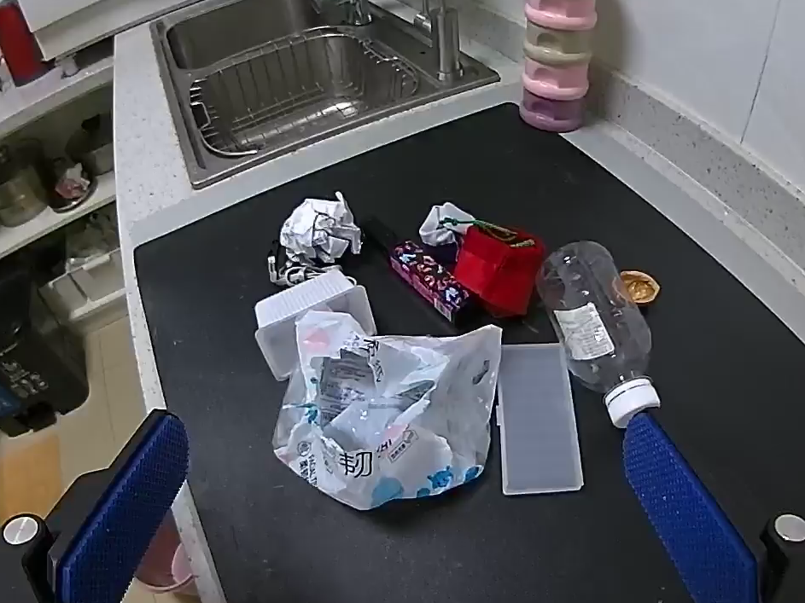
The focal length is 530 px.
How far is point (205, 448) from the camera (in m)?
0.33
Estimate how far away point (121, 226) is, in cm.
50.6
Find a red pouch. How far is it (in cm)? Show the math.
Position in the image: (499, 263)
Edge pixels: (455, 259), (535, 280)
Span in the image = √((535 − 455)² + (280 − 259)²) = 83 px
Real span ≈ 5.9 cm
Distance = focal length × real span ÷ span in the image = 530 × 5.9 ÷ 83 = 37.7 cm
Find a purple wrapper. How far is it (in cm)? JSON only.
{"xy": [428, 283], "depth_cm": 38.8}
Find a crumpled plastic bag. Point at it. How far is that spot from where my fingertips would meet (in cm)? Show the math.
Where the fingertips would meet: at (411, 417), depth ≈ 12.9 cm
Crumpled plastic bag: at (385, 419), depth ≈ 29.7 cm
Forward = object depth − fingertip depth = 29.7 − 12.9 = 16.8 cm
Right of the fingertips ≈ -1.4 cm
Down from the fingertips ≈ 4.9 cm
Total distance = √(forward² + right² + down²) = √(16.8² + (-1.4)² + 4.9²) = 17.6 cm
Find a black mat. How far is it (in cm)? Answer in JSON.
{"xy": [487, 588], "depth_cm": 25.6}
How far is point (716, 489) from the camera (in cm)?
7.6
